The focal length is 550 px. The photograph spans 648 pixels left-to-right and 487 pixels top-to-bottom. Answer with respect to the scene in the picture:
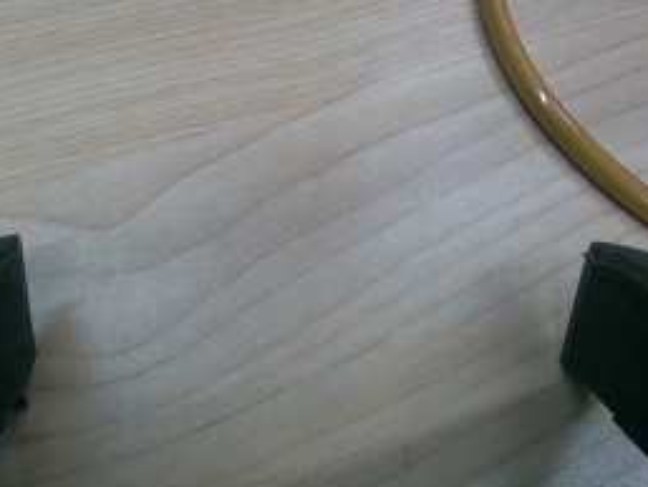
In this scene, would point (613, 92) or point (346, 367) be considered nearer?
point (346, 367)

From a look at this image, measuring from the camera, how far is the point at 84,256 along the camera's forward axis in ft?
0.420

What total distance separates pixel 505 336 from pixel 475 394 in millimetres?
17

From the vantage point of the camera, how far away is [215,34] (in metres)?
0.160

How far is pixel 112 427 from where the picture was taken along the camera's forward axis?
11.4cm

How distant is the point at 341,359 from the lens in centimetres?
12.9

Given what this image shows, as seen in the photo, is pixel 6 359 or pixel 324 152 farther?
pixel 324 152

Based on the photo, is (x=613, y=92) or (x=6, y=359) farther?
(x=613, y=92)

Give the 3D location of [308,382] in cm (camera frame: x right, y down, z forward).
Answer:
(-0.4, 3.2, 12.6)

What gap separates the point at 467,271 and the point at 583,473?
5.1 centimetres

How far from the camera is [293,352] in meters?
0.128

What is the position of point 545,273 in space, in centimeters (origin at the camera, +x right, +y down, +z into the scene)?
(5.5, 0.8, 14.7)

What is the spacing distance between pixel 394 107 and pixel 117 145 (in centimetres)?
7.8

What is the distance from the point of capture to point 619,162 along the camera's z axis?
16.6cm

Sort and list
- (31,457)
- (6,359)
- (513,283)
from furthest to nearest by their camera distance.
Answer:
(513,283), (31,457), (6,359)

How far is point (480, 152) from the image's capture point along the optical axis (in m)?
0.158

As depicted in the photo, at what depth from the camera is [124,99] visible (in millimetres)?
147

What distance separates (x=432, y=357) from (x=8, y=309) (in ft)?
0.304

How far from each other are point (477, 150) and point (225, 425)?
9.9cm

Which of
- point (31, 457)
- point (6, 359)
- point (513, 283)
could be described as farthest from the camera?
point (513, 283)

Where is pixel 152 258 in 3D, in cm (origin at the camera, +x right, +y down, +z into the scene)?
(-4.2, 0.4, 13.1)

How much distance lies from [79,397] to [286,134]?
8.5cm

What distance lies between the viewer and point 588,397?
0.136 meters
